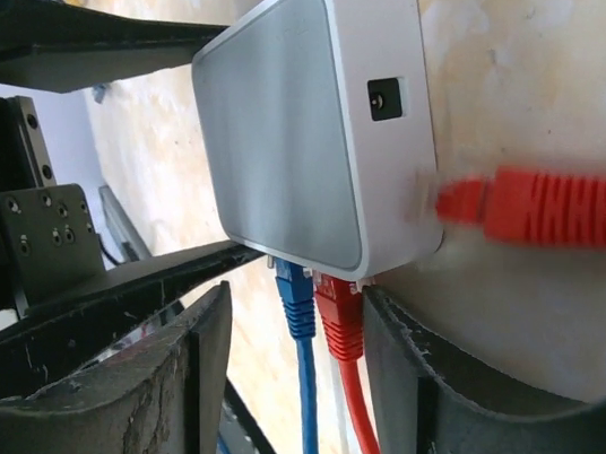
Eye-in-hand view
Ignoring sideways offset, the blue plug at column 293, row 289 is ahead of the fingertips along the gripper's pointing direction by 1 centimeter.
